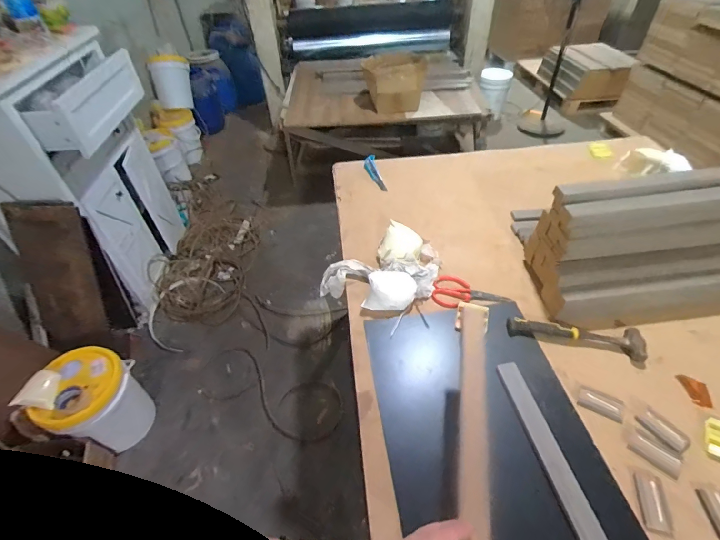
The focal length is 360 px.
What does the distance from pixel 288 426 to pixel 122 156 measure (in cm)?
137.7

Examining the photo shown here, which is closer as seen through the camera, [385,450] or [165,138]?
[385,450]

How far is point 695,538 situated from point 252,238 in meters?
2.471

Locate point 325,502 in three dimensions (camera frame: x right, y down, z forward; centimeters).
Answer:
(-12.3, 82.6, 129.4)

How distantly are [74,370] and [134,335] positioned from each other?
24.30 inches

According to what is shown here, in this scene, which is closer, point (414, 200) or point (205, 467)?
point (414, 200)

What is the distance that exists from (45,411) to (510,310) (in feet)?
4.893

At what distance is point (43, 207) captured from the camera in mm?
1523

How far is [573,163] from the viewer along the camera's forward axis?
130.5 cm

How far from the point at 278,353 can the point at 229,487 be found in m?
0.604

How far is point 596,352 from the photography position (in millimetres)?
785

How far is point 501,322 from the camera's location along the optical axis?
838 mm

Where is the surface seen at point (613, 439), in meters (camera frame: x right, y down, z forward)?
(0.465, 0.312, 0.667)

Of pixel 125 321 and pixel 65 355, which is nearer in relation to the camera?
pixel 65 355

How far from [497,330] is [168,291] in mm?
1637

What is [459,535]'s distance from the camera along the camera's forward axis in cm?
44.7

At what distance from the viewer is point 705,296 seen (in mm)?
809

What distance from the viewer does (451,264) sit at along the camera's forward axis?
976 mm

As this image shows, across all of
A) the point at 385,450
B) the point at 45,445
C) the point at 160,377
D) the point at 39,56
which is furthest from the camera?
the point at 160,377

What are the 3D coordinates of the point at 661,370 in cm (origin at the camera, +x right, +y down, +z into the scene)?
(62.5, 20.8, 75.5)

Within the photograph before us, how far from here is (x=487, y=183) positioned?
1.275 metres

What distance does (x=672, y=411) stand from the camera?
702mm

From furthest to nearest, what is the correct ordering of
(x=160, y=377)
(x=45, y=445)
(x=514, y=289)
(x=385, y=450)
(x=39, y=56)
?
(x=160, y=377)
(x=45, y=445)
(x=39, y=56)
(x=514, y=289)
(x=385, y=450)
